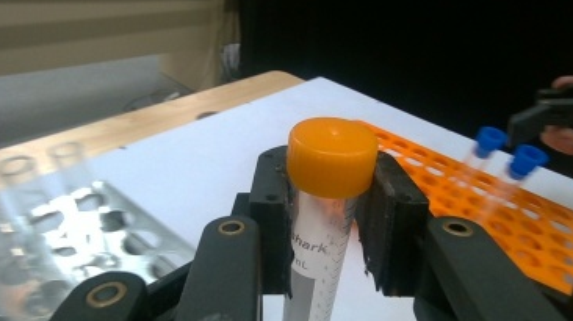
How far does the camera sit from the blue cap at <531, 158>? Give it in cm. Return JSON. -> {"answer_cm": 21.5}
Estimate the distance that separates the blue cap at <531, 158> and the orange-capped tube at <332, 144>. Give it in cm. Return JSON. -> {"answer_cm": 19.6}
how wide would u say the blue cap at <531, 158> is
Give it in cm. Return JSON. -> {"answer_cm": 1.5}
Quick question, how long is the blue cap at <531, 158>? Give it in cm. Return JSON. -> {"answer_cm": 2.4}
